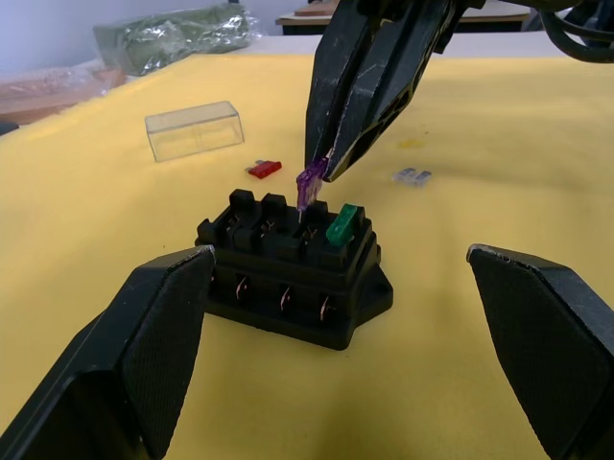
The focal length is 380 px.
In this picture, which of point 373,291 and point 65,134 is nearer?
point 373,291

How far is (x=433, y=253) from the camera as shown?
16.4 centimetres

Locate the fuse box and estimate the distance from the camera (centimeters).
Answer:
(293,269), 13.1 centimeters

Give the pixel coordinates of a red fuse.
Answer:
(264,170)

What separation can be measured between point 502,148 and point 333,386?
19.9cm

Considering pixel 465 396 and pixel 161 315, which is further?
pixel 465 396

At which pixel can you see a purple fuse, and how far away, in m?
(309, 185), 0.131 m

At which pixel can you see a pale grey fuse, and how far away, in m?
(412, 174), 0.222 m

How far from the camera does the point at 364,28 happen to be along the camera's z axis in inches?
5.01

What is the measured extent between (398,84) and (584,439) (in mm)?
103

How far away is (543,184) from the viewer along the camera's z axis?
0.660 feet

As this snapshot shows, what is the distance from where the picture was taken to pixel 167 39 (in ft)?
1.86

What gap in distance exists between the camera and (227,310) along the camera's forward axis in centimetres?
14.3

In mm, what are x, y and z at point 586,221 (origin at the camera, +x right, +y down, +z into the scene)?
(129, 0, 171)

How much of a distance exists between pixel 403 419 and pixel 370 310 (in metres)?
0.04

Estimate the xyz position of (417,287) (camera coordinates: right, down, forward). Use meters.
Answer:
(0.044, 0.025, 0.148)

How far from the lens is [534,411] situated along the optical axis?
0.239ft

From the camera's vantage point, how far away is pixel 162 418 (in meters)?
0.07

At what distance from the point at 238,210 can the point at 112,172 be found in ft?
0.53

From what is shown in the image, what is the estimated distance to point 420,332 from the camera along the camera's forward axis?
0.13 meters

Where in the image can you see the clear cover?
(193, 129)

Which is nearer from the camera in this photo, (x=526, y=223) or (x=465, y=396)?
(x=465, y=396)
